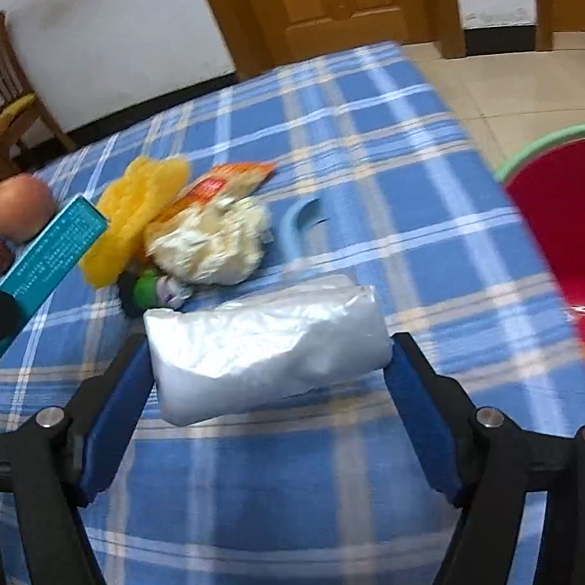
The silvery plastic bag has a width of 1.3 inches.
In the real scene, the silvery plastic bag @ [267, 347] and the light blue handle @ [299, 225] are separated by 5.4 inches, point to point.
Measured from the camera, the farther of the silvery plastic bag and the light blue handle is the light blue handle.
